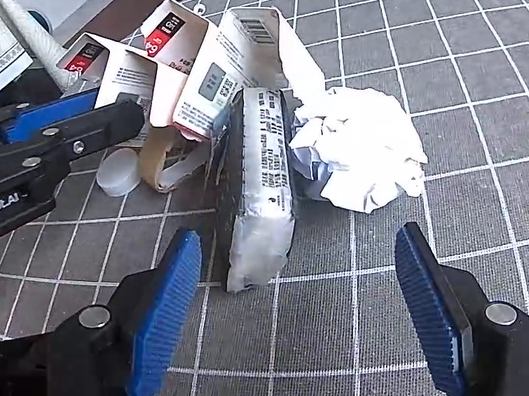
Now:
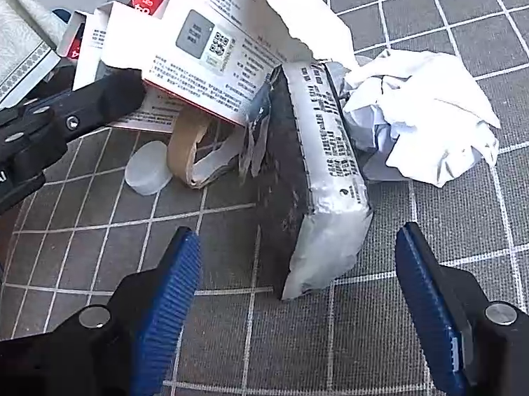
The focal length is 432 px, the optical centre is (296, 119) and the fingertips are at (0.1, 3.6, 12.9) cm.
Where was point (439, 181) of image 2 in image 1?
[366, 209]
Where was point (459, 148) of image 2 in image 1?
[385, 182]
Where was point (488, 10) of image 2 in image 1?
[436, 54]
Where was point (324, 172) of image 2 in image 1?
[258, 182]
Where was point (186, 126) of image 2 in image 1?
[158, 138]
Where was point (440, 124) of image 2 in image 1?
[369, 162]
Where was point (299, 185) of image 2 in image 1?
[237, 191]
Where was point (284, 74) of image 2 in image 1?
[243, 97]
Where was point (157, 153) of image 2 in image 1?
[127, 159]
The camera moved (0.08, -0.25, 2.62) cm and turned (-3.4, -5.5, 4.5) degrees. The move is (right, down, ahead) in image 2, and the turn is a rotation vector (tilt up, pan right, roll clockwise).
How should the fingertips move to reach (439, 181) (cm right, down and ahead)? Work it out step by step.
In image 1: (366, 209)
Lens distortion: too large to triangulate
Depth by eye: about 13.5 cm
Right of the camera: about 4.7 cm
Down from the camera: about 2.0 cm
From the fingertips = (right, down, depth) - fingertips = (4.7, 2.0, 13.5) - (0.1, 3.6, 12.9) = (4.6, -1.6, 0.6) cm
Between the fingers? maybe
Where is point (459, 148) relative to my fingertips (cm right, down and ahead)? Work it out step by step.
In image 1: (385, 182)
Lens distortion: too large to triangulate
Depth by eye: about 13.7 cm
Right of the camera: about 5.4 cm
Down from the camera: about 1.0 cm
From the fingertips = (right, down, depth) - fingertips = (5.4, 1.0, 13.7) - (0.1, 3.6, 12.9) = (5.3, -2.6, 0.8) cm
Between the fingers? no
